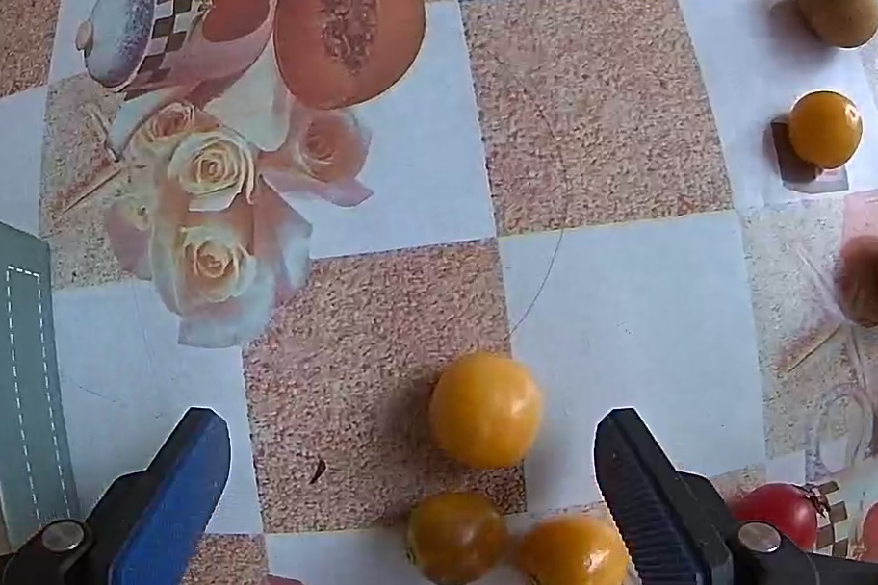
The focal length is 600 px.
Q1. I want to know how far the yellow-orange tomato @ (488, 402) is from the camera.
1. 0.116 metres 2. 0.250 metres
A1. 1

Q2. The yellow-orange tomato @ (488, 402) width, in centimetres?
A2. 2.3 centimetres

